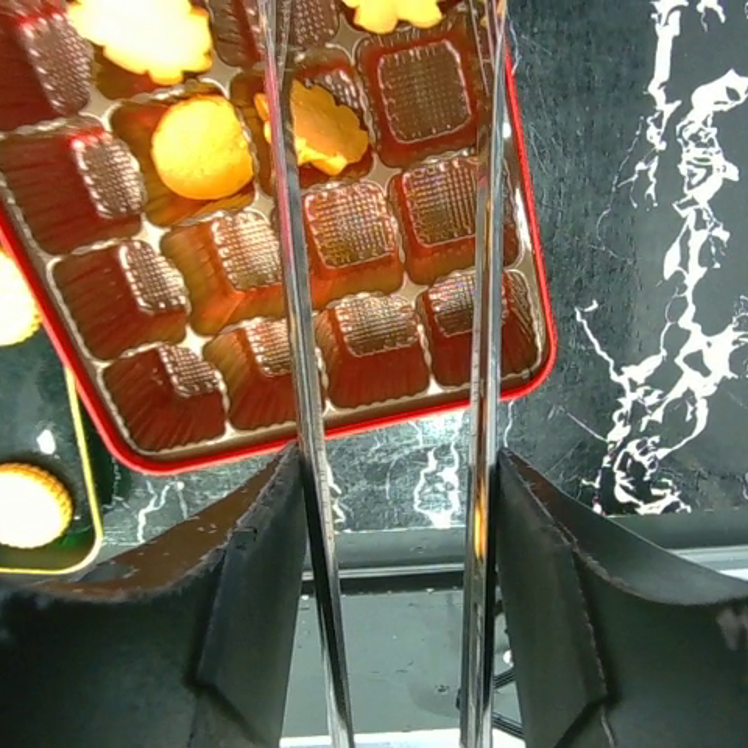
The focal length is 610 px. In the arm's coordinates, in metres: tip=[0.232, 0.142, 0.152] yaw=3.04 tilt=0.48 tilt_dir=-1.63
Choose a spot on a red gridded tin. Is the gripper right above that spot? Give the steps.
Red gridded tin: at (92, 173)
Going straight down, the gripper lands at: (410, 318)
Error right in the image ~ -0.126 m
Error up in the image ~ 0.062 m
Image right, in the arm's axes = (cos(yaw), sin(yaw)) = (cos(3.04), sin(3.04)) = (-0.995, 0.101)
Image up, in the arm's axes = (-sin(yaw), cos(yaw)) = (-0.101, -0.995)
Move = error right * image right + error up * image up = -0.126 * (-0.995, 0.101) + 0.062 * (-0.101, -0.995) = (0.119, -0.074) m
Goal = tip + move = (0.232, 0.142) + (0.119, -0.074) = (0.351, 0.068) m
Length of the move = sqrt(0.119**2 + (-0.074)**2) = 0.140 m
Lined up (within 0.02 m)? 0.140 >= 0.02, so no
